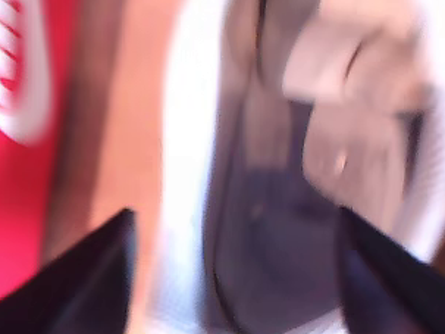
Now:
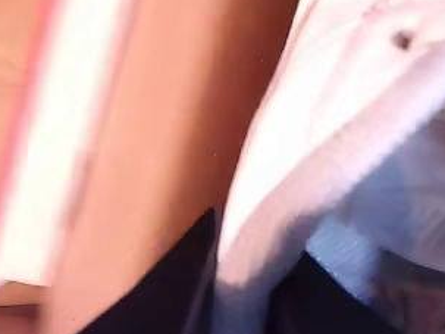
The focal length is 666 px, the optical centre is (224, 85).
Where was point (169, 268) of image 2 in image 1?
on the gripper
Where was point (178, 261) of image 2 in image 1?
on the gripper
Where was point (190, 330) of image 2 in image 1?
on the gripper
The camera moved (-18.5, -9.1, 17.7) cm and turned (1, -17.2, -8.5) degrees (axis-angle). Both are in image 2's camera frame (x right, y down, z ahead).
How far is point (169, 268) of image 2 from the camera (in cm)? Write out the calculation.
Match in image 1: it moves with the camera, so can't triangulate
Depth by eye ≈ 10.3 cm
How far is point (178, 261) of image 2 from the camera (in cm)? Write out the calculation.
Match in image 1: it moves with the camera, so can't triangulate
Depth by eye ≈ 10.6 cm
